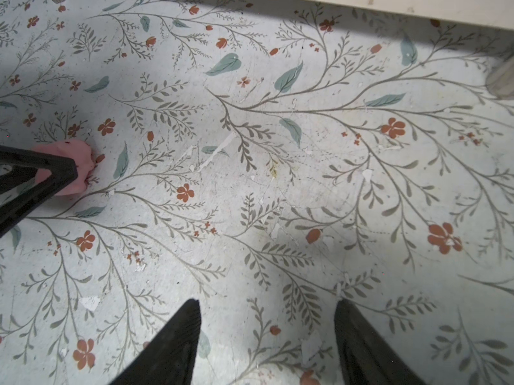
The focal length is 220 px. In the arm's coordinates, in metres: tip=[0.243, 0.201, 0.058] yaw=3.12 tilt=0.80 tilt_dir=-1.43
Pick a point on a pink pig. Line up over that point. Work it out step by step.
Pink pig: at (72, 149)
Where the gripper would land: (277, 295)
Error right in the picture ≈ -0.161 m
Error up in the picture ≈ 0.100 m
Picture right, in the arm's axes = (cos(yaw), sin(yaw)) = (cos(3.12), sin(3.12)) = (-1.000, 0.022)
Picture up, in the arm's axes = (-sin(yaw), cos(yaw)) = (-0.022, -1.000)
Move = error right * picture right + error up * picture up = -0.161 * (-1.000, 0.022) + 0.100 * (-0.022, -1.000) = (0.159, -0.104) m
Target = tip + move = (0.243, 0.201) + (0.159, -0.104) = (0.402, 0.097) m
Length of the move = sqrt(0.159^2 + (-0.104)^2) = 0.190 m
Lined up already (within 0.02 m)? 0.190 >= 0.02, so no
